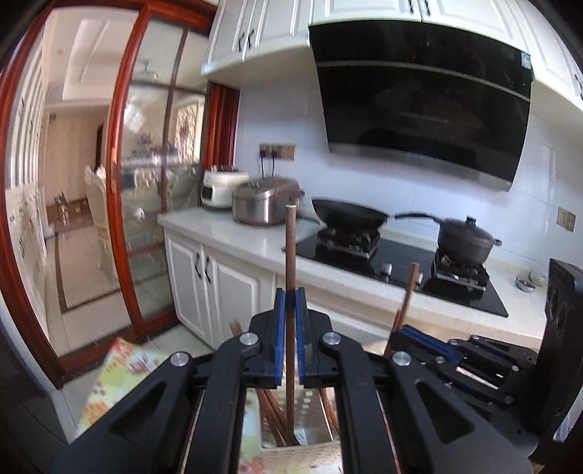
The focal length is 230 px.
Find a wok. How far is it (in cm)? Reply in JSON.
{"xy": [345, 216], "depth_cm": 74.2}
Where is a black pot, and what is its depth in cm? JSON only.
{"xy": [462, 241], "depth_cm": 57.1}
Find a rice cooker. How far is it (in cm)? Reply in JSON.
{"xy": [219, 185], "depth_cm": 115.1}
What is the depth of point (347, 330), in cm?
64.3
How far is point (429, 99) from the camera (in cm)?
60.1
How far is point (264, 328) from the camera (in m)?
0.091
